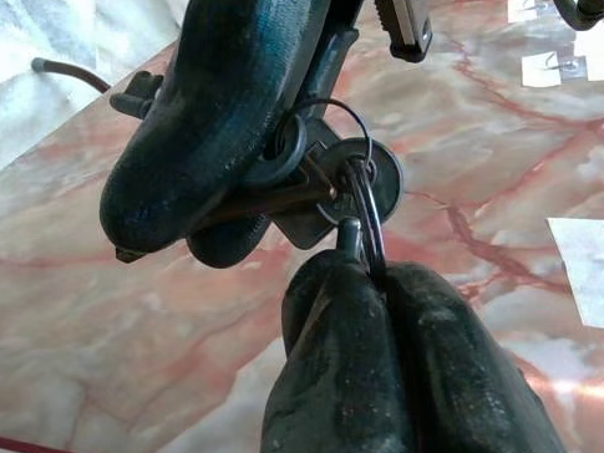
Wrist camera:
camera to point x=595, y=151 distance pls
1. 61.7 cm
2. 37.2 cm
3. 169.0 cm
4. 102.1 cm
2
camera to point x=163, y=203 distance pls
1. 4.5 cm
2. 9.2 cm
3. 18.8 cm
2
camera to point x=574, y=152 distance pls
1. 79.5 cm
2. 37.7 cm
2
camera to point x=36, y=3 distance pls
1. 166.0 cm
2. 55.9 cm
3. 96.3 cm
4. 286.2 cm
3
